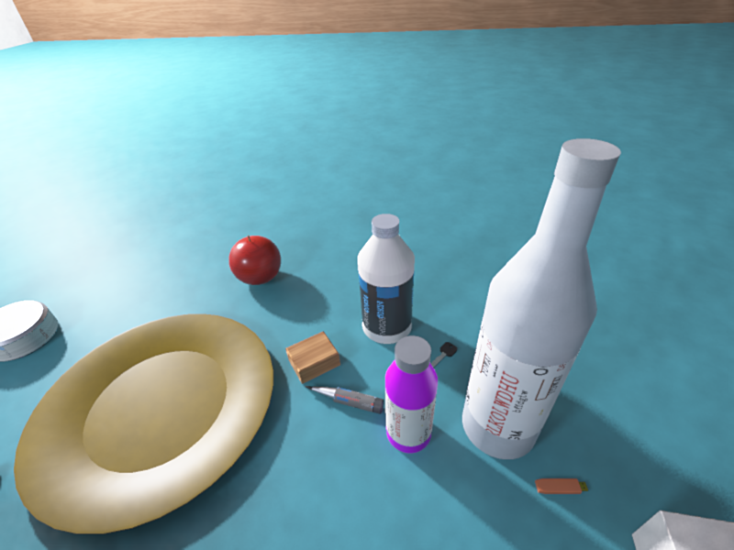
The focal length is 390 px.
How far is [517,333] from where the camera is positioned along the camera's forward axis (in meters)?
0.281

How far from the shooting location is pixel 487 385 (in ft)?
1.103

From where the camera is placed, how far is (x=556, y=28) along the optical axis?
2149mm

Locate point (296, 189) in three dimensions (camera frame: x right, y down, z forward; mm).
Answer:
(-151, -185, 843)

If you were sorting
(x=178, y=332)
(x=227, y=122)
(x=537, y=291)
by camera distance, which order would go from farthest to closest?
(x=227, y=122) → (x=178, y=332) → (x=537, y=291)

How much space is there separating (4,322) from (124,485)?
316mm

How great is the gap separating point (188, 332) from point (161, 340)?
0.115 ft

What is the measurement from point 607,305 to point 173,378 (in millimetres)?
577

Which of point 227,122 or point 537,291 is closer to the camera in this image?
point 537,291

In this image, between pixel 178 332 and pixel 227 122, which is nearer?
pixel 178 332

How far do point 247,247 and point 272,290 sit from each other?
3.01 inches

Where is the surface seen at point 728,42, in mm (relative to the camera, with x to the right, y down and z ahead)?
(1590, -1022, 1719)

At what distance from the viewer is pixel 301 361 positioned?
458mm

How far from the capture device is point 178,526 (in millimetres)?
354

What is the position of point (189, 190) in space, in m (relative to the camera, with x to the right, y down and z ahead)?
(-0.391, -0.187, 0.861)

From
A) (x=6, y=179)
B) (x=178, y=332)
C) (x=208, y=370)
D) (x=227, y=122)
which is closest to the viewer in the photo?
(x=208, y=370)

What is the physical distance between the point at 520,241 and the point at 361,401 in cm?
40.7

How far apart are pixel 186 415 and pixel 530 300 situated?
38.1 centimetres

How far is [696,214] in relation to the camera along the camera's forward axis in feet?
2.300

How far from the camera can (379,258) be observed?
0.430 meters

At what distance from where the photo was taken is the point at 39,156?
105.1cm

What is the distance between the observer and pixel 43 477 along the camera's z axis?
0.381 meters
